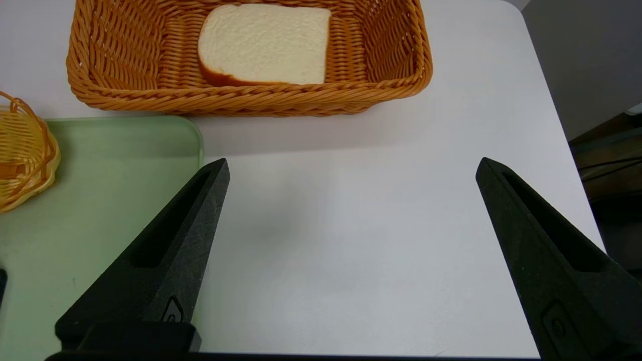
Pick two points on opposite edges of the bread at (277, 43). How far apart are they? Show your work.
Real size ≈ 13.2 cm
Edges: (197, 45), (327, 42)
Size in pixels = √((327 − 197)² + (45 − 42)²) = 130 px
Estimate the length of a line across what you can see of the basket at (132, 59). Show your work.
Real size ≈ 29.5 cm
Edges: (67, 58), (431, 58)
Size in pixels = 431 − 67 = 364 px
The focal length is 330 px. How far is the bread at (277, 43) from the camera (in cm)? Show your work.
Distance = focal length × real size / size in pixels = 330 × 13.2 / 130 = 33.5 cm
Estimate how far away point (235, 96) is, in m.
0.256
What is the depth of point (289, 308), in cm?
28.8
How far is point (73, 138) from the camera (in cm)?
31.8
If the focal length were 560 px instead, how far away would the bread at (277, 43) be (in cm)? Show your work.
Distance = focal length × real size / size in pixels = 560 × 13.2 / 130 = 56.9 cm
